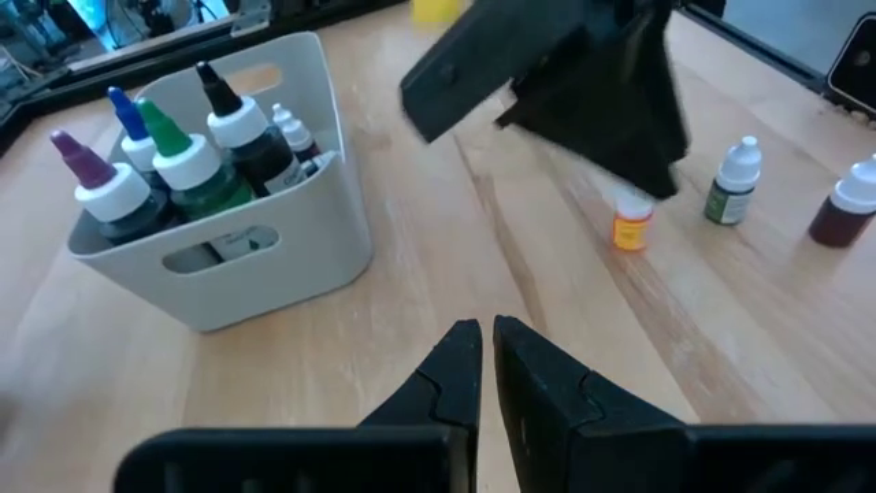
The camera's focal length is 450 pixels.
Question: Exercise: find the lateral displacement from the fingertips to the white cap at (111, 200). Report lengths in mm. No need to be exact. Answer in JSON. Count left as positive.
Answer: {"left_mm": 164}

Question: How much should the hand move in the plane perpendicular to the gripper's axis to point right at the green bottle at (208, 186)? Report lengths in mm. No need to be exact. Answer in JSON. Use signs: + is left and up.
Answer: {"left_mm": 125, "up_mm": 11}

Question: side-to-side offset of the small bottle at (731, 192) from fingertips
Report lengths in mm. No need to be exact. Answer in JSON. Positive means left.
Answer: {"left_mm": -137}

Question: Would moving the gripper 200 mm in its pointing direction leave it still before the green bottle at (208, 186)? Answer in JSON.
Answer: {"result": false}

